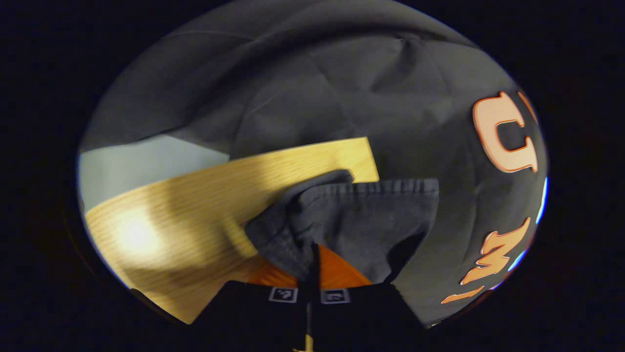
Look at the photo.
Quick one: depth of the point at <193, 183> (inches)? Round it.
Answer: Looks like 3 in.
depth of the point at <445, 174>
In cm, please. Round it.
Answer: 38 cm or so.
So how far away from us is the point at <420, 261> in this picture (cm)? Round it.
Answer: That's 42 cm.
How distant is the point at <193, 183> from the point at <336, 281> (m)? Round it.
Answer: Around 0.11 m.
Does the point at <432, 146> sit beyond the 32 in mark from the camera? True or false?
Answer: false
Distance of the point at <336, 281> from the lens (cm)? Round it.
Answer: It's about 8 cm away.
